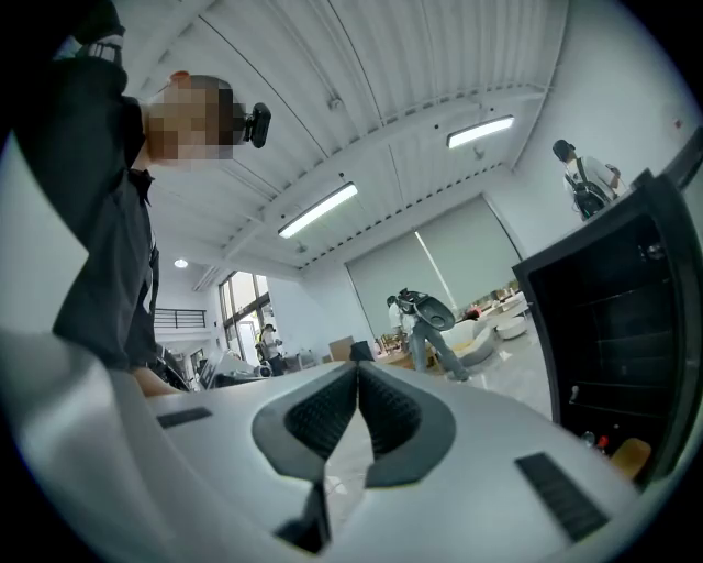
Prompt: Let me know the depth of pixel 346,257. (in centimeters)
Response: approx. 359.3 centimeters

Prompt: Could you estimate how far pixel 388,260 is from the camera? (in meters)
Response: approx. 3.441 meters

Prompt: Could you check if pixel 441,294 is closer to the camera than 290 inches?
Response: yes

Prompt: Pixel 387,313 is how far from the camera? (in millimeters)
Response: approx. 3320 millimeters

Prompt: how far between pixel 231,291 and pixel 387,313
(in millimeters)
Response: approx. 5749 millimeters

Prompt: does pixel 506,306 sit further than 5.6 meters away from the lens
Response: no

